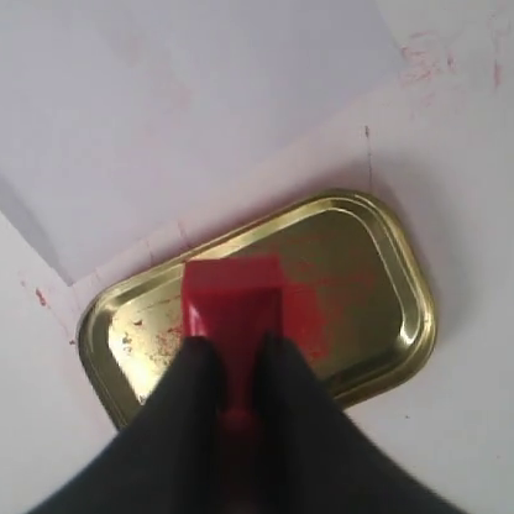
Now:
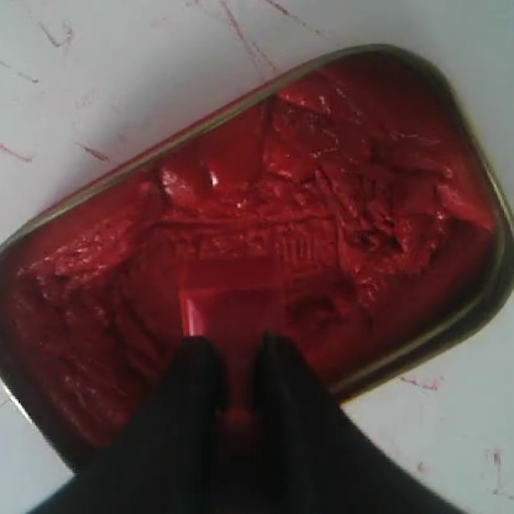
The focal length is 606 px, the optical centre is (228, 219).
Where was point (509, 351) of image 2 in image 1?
out of view
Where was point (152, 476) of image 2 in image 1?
on the gripper
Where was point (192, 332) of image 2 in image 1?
on the gripper
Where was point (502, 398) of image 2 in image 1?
out of view
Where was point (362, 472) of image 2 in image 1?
on the gripper
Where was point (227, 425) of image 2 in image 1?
on the gripper
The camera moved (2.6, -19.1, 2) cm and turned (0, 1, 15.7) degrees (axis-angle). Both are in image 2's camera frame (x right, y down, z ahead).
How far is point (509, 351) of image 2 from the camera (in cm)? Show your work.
In image 1: out of view, so can't triangulate
Estimated depth ≈ 19.3 cm
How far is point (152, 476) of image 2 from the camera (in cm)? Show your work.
In image 1: it moves with the camera, so can't triangulate
Estimated depth ≈ 7.2 cm
